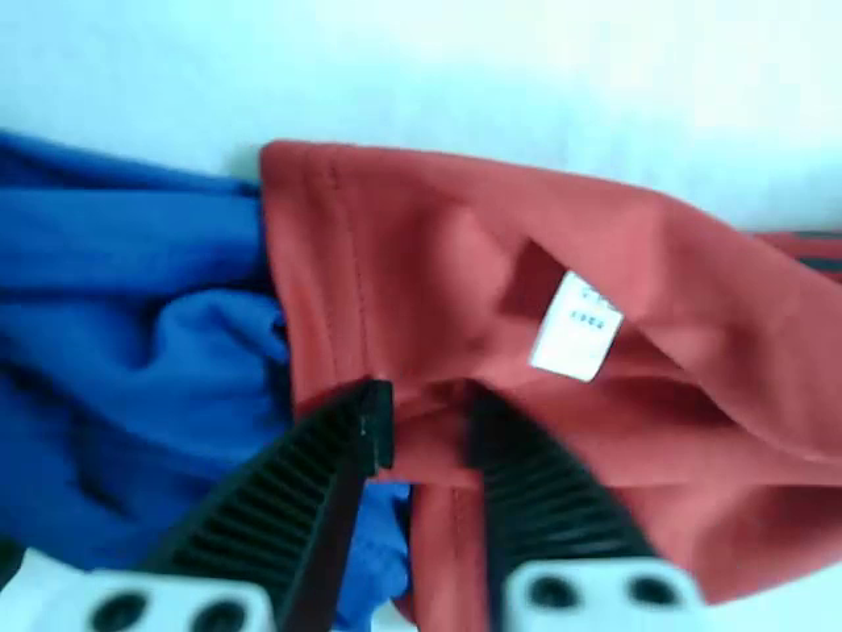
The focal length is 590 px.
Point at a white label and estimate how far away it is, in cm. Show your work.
Location: (578, 325)
Endpoints: (545, 315), (609, 346)
Span in the image = √((609 − 545)² + (346 − 315)²) = 71 px
Actual span ≈ 1.6 cm
Depth = focal length × actual span ÷ span in the image = 590 × 1.6 ÷ 71 = 13.3 cm
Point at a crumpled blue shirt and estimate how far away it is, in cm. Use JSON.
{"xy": [120, 396], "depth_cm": 11.3}
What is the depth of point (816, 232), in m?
0.126
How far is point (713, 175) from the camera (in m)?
0.121
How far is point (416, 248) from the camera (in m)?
0.117
